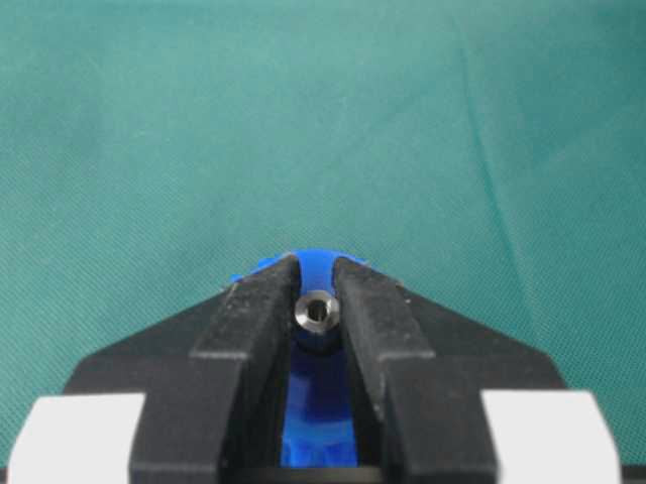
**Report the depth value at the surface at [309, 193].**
24.2 centimetres.

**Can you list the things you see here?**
I can see a black gripper with two fingers, white pieces at its lower sides, a blue object, a small shiny metal cylinder and a green cloth.

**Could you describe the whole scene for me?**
A pair of black gripper fingers reaches in from the bottom of the view, with a small shiny metal cylinder between their tips. A bright blue object sits behind and below them. The rest of the view is a green textured cloth with a few faint creases.

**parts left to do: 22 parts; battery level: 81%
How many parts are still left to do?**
There are 22 parts left to do.

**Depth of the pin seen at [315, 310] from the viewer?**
15.9 centimetres.

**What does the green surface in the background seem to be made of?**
Woven fabric or cloth.

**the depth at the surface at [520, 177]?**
25.6 centimetres.

